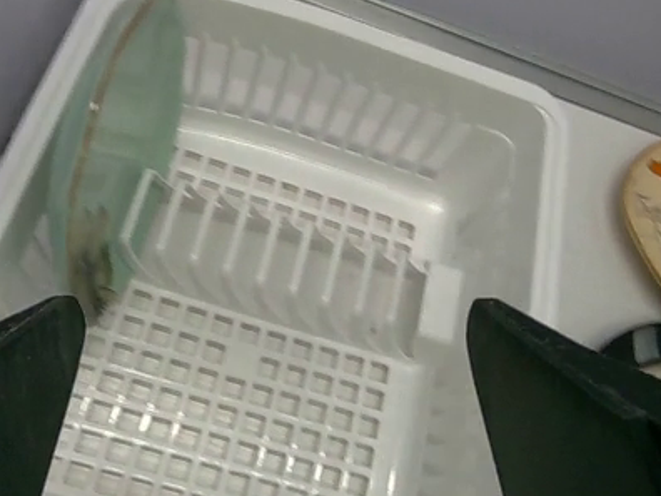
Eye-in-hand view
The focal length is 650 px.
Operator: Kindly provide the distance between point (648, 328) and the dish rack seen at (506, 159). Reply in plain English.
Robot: Around 7.7 in, point to point.
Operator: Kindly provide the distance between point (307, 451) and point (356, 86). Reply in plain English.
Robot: Around 10.0 in, point to point.
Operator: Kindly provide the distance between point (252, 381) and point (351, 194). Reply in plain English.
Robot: Around 6.8 in, point to point.
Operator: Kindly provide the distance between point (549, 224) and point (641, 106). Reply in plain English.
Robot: Around 13.4 in, point to point.
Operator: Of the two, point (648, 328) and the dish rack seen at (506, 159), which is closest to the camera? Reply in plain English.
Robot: Pretty sure it's the dish rack seen at (506, 159).
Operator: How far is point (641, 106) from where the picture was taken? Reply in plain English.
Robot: Its depth is about 26.0 in.
